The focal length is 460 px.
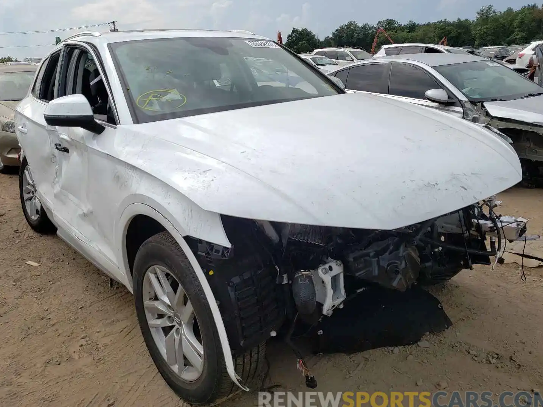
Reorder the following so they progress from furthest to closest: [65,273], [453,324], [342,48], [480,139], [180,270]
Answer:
1. [342,48]
2. [65,273]
3. [453,324]
4. [480,139]
5. [180,270]

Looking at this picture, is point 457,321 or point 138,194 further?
point 457,321

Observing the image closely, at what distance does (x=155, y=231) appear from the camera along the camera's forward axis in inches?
100

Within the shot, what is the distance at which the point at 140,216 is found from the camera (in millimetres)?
2388

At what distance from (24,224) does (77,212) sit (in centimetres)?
242

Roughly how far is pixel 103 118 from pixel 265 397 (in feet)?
6.12

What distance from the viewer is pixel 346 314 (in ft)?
8.06

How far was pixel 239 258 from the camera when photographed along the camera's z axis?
2.04 m

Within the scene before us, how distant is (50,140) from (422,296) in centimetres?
285

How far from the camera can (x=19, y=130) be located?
4.08m

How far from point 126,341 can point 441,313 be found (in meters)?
2.03

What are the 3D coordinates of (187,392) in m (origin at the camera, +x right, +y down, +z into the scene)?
(-0.42, 0.95, 2.31)

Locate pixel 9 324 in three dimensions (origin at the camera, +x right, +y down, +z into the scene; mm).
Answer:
(-1846, 849, 3216)

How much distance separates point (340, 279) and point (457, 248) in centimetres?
73

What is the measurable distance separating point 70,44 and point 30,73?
5.81 m

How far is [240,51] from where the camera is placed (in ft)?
11.1

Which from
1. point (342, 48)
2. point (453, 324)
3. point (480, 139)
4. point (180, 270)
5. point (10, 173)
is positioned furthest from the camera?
point (342, 48)

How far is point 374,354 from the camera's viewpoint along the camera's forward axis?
2.73 metres

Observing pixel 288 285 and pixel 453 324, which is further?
pixel 453 324

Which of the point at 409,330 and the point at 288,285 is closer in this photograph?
the point at 288,285

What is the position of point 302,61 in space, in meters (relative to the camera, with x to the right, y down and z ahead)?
(0.26, -1.20, 3.84)

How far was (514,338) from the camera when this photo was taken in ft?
9.40

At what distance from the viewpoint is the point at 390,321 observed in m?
2.61
